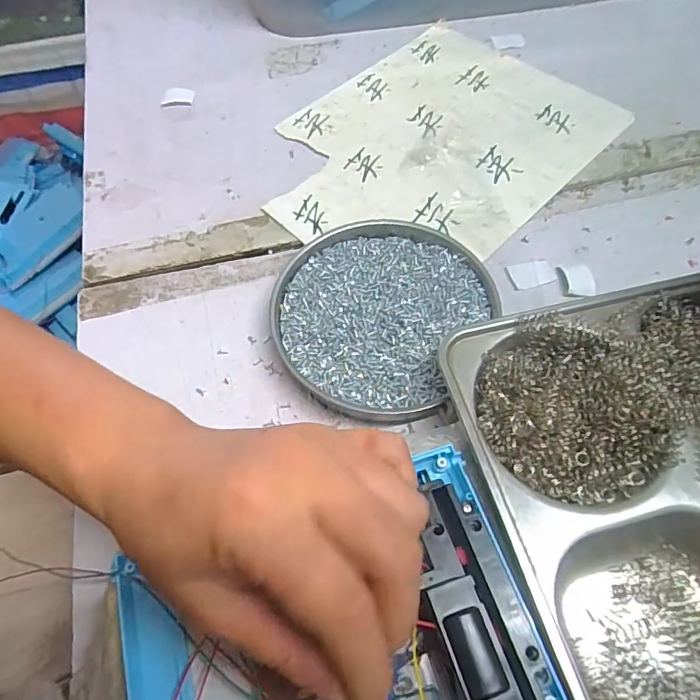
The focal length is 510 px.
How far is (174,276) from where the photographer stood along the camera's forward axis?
356 millimetres

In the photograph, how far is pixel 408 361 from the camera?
0.308m

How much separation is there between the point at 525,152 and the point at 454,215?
0.091 m

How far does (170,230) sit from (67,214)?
1.651 feet

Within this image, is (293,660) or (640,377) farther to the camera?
(640,377)

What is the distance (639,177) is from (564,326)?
0.620 ft

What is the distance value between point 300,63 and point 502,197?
0.239 m

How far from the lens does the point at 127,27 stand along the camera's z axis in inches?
20.31

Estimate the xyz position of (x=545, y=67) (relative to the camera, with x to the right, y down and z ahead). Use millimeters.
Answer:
(177, -255, 463)

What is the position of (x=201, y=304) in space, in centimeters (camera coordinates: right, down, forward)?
(-10.0, -3.1, 34.5)

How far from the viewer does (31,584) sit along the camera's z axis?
13.28 inches

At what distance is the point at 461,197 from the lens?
0.376m

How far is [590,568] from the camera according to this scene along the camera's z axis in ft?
0.813

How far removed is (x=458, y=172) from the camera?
391mm

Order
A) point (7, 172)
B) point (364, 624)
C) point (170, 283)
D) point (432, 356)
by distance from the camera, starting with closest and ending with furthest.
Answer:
point (364, 624) → point (432, 356) → point (170, 283) → point (7, 172)

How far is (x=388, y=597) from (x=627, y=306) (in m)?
0.217

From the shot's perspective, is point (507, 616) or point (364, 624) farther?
point (507, 616)

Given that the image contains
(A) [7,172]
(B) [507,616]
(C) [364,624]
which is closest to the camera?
(C) [364,624]

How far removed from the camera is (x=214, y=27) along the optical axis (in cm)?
50.1

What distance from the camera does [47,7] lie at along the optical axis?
1.774m

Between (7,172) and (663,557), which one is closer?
(663,557)

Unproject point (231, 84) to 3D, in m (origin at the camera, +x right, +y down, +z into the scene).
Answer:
(-0.106, -0.237, 0.458)

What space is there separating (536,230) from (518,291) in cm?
5.9
